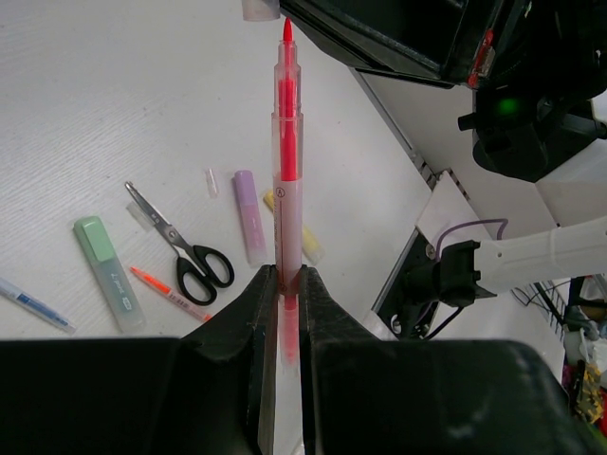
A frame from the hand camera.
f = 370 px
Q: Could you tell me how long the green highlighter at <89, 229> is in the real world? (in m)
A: 0.119 m
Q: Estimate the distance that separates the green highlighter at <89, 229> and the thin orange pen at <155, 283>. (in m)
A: 0.081 m
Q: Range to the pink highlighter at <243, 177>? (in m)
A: 0.462 m
